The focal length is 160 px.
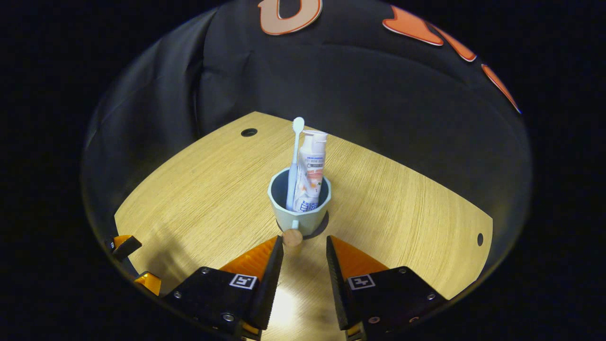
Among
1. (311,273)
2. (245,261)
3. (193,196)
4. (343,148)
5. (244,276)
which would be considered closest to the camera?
(244,276)

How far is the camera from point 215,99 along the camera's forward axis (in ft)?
1.75

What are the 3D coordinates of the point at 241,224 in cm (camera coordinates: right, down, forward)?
(-12.1, 10.9, 25.7)

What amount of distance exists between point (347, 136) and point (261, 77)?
334mm

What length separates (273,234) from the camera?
24.9cm

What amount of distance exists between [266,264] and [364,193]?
0.28 meters

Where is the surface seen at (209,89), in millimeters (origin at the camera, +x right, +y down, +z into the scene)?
(-443, -447, 489)

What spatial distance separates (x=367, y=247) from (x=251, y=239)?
21.2 cm

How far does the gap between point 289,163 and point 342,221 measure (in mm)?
205

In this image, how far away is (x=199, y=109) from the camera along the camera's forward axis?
53.5 centimetres

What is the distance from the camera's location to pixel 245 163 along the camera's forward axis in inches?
14.67

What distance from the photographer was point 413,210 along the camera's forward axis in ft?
0.92

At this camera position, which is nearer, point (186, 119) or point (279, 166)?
point (279, 166)

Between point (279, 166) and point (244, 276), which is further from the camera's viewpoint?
point (279, 166)

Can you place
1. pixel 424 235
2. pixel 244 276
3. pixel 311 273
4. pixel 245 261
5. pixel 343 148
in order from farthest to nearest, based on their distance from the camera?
pixel 343 148, pixel 424 235, pixel 311 273, pixel 245 261, pixel 244 276

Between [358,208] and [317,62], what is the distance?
376mm

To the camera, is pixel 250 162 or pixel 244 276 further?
pixel 250 162

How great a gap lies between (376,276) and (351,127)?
36.7 centimetres

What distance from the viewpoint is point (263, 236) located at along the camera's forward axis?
0.24 metres

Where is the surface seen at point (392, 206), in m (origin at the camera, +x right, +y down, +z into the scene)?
(0.199, 0.082, 0.291)

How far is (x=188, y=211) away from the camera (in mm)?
259

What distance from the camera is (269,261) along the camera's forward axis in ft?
0.31

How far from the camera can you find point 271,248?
0.12m
